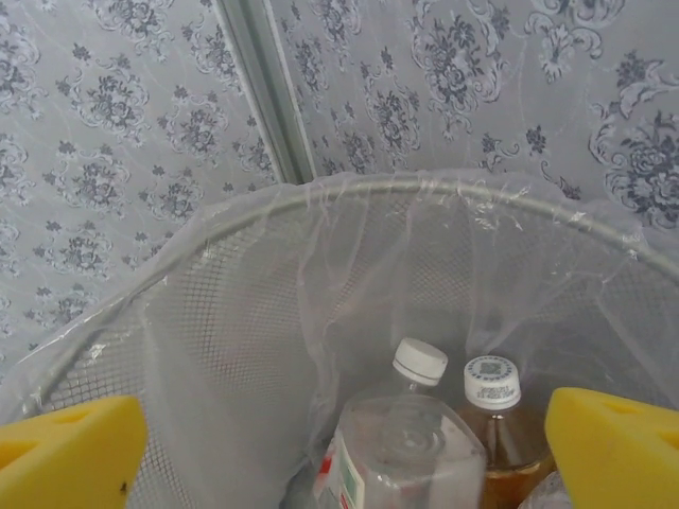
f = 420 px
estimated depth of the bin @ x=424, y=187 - 7 in.
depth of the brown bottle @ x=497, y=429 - 9 in.
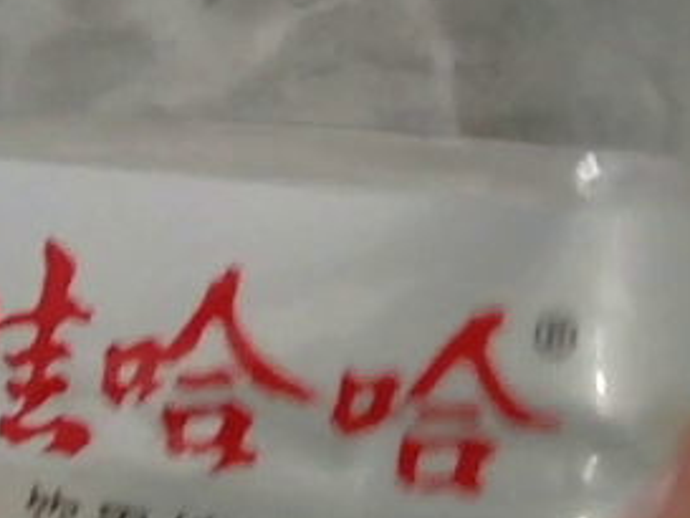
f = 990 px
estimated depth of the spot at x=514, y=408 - 2 in.
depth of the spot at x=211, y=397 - 2 in.
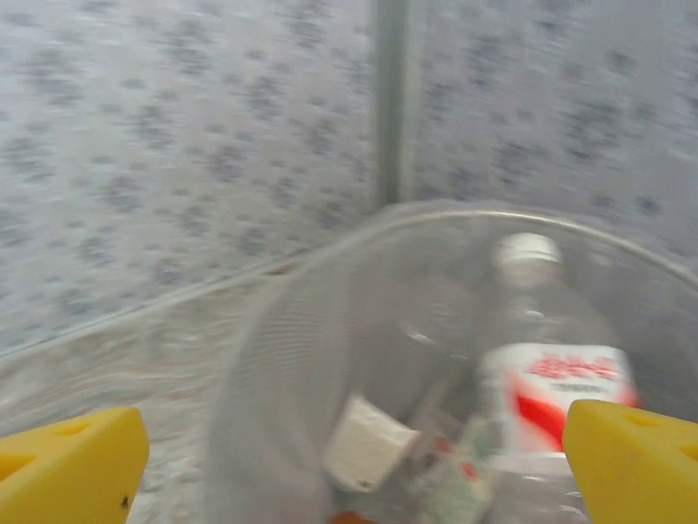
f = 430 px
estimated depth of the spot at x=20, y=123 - 15 in.
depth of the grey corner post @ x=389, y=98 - 19 in.
